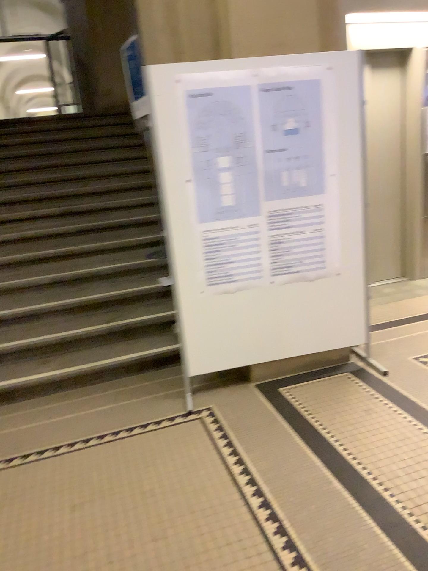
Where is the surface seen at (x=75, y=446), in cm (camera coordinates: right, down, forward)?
(-74, 90, 256)

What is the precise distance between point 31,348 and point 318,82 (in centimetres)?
267

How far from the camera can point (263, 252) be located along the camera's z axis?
2887 millimetres

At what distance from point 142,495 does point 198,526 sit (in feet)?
1.10

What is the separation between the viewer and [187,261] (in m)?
2.78

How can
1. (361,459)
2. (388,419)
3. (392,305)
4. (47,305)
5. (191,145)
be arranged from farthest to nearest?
(392,305) → (47,305) → (191,145) → (388,419) → (361,459)

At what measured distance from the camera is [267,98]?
8.78ft

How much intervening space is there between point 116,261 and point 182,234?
1643mm

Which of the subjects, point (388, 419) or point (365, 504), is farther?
point (388, 419)

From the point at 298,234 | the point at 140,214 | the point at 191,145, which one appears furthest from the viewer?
the point at 140,214

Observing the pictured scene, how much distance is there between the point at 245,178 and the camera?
2.75m

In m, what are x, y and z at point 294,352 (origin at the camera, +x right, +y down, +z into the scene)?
(0.53, 0.48, 3.09)

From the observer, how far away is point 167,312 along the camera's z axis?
3.64m

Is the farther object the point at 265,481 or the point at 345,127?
the point at 345,127

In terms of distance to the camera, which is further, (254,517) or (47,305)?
(47,305)

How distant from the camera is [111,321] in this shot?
3611 mm

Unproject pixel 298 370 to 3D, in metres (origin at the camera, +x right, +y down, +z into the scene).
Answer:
(0.57, 0.60, 3.14)

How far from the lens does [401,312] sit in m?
3.99

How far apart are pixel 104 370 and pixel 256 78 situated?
7.14ft

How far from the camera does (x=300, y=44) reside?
109 inches

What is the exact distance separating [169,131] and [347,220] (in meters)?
1.22

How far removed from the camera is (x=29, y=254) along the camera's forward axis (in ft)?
14.0

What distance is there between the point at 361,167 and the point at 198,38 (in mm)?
1235
